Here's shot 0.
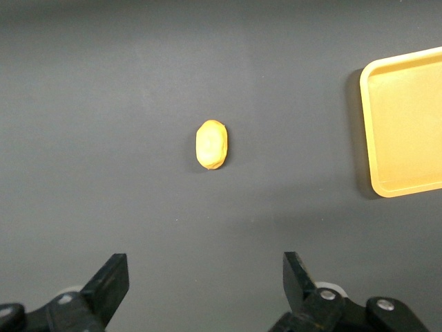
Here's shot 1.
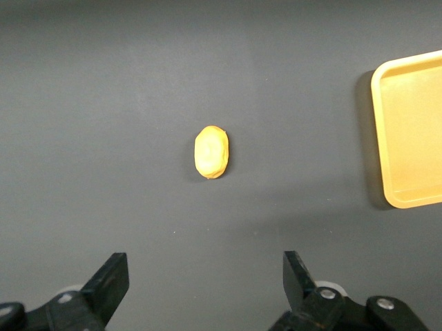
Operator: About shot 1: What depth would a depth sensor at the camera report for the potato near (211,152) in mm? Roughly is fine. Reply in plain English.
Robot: Somewhere near 459 millimeters.
